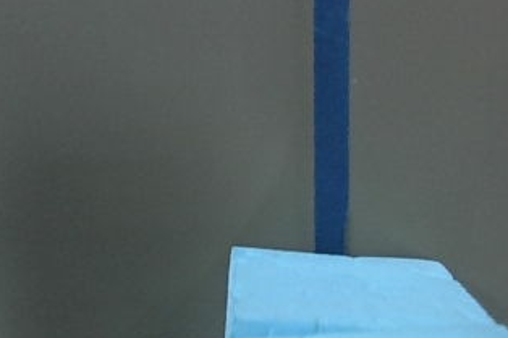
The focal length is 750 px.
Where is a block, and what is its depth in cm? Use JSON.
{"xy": [282, 291], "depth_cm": 19.0}
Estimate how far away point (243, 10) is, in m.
0.208
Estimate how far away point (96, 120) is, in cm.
21.2
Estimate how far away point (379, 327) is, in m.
0.171
